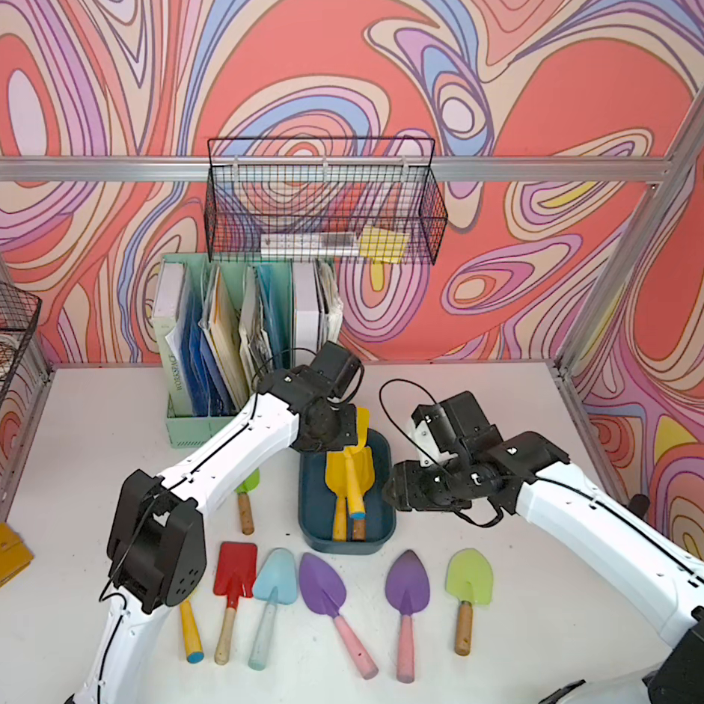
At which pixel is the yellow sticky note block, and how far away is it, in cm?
(1, 555), 94.1 cm
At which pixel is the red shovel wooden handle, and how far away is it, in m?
(235, 566), 0.920 m
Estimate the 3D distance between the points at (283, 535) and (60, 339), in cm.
66.6
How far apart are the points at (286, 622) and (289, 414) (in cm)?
40.1
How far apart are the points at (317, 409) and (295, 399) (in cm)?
3.3
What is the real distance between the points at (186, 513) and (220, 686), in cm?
41.4
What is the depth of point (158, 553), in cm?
54.4
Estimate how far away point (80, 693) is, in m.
0.641
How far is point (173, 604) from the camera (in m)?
0.572
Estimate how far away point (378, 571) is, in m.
0.925
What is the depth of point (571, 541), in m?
0.525
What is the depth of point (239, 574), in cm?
91.6
